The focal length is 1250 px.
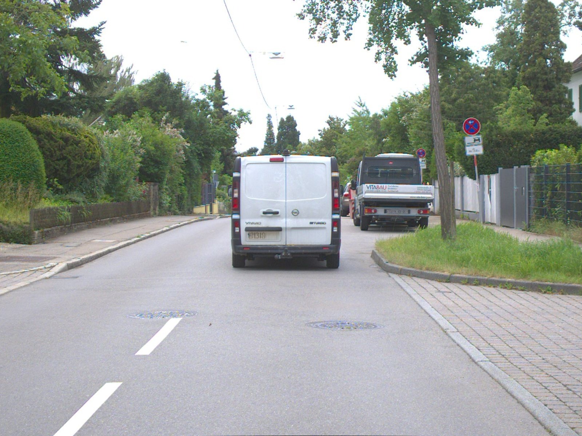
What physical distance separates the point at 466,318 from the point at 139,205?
31789 mm

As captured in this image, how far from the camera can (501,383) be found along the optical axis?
945 cm

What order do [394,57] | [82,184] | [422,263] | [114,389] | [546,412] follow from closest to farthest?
[546,412] < [114,389] < [422,263] < [394,57] < [82,184]

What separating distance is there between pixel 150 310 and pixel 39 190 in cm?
1767

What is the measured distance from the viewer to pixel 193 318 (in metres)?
13.4

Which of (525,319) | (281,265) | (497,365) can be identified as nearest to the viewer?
(497,365)

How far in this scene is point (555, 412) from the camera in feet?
26.7

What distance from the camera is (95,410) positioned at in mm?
8108

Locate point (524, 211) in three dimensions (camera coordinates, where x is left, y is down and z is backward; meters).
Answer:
(-6.33, -0.18, -33.75)

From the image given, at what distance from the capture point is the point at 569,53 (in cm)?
5667

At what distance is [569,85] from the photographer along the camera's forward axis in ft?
185

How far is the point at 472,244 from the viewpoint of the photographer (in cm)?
1975

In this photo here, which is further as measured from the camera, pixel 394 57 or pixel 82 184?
pixel 82 184

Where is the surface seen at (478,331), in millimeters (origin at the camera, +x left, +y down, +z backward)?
(-1901, 1144, -12632)

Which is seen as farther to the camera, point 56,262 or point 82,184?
point 82,184

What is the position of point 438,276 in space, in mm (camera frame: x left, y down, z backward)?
(-2234, 887, -18929)

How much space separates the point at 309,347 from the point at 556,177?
1964cm

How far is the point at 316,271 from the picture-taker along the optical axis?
66.5 ft

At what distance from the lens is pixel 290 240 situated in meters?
20.2

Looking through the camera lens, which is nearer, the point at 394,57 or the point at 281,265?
the point at 281,265

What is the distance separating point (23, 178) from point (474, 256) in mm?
15452

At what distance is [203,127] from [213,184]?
12289mm

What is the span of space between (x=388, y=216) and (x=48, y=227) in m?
11.8
